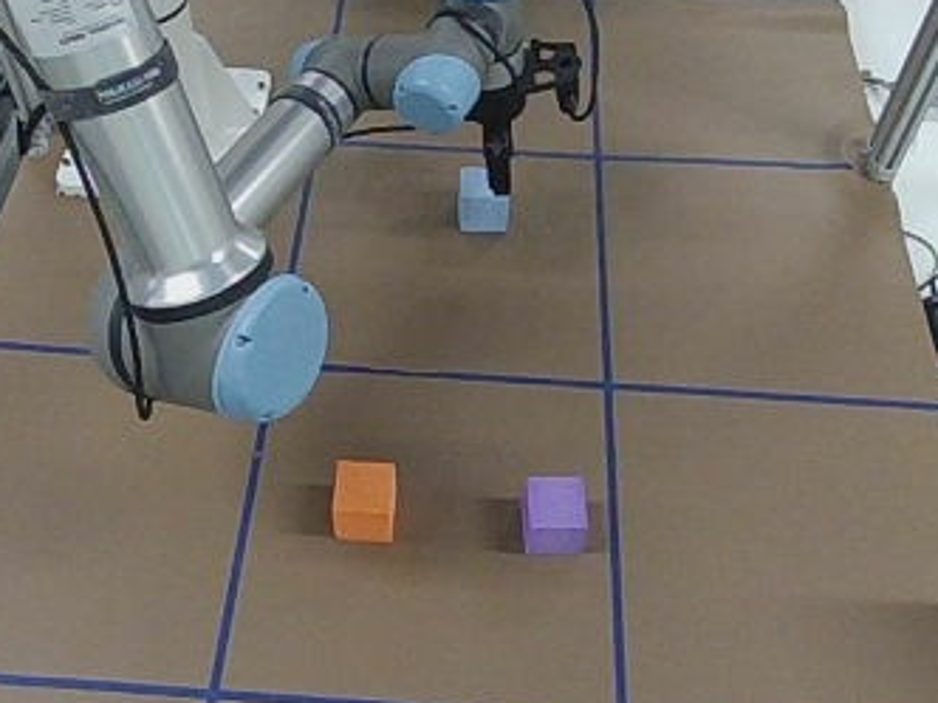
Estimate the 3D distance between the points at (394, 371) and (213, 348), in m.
0.48
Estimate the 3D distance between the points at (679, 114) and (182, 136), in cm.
99.0
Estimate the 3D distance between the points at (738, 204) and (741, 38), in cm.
37.1
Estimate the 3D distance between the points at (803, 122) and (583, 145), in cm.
32.4
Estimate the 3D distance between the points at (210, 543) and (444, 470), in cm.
26.8
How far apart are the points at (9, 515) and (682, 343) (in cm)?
80.2
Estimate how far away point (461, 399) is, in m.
1.22
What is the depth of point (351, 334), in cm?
127.3
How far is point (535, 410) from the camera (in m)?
1.22
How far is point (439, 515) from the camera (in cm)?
113.3
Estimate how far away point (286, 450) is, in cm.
118.0
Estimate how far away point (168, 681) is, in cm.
102.7
